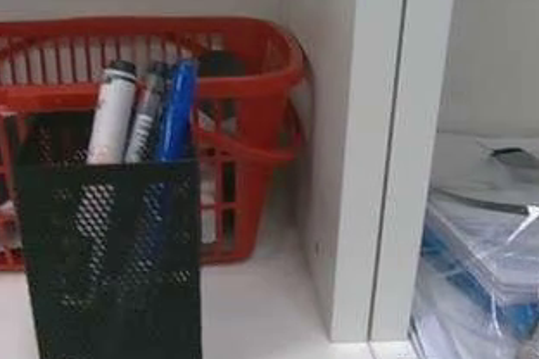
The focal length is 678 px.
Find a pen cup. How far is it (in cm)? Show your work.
Pixel: (111, 268)
Edge pixels: (25, 252), (200, 246)
Apparent size = √((200 − 25)² + (252 − 246)²) = 175 px
True size ≈ 7.0 cm
Depth = focal length × true size / apparent size = 678 × 7.0 / 175 = 27.1 cm
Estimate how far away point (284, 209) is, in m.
0.463
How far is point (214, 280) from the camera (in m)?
0.387
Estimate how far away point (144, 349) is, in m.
0.297
